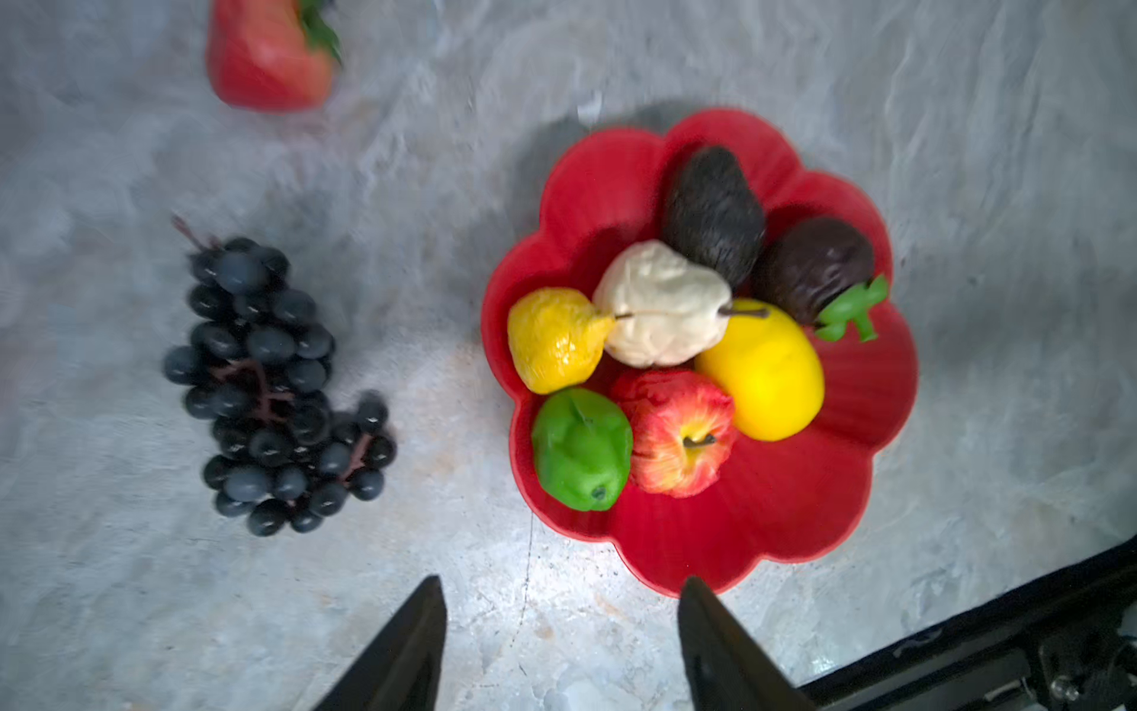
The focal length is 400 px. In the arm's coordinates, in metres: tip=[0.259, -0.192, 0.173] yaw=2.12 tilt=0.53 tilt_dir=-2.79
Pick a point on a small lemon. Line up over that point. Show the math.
Small lemon: at (558, 329)
Going straight down, the gripper lands at: (538, 482)
Error right in the image ≈ 0.010 m
Error up in the image ≈ 0.070 m
Image right, in the arm's axes = (cos(yaw), sin(yaw)) = (cos(2.12), sin(2.12)) = (-0.522, 0.853)
Image up, in the arm's axes = (-sin(yaw), cos(yaw)) = (-0.853, -0.522)
Move = error right × image right + error up × image up = 0.010 × (-0.522, 0.853) + 0.070 × (-0.853, -0.522) = (-0.065, -0.028) m
New position = tip + move = (0.259, -0.192) + (-0.065, -0.028) = (0.194, -0.220) m
Distance to move = √((-0.065)² + (-0.028)²) = 0.071 m
Lined up to begin with (within 0.02 m)? 0.071 ≥ 0.02, so no
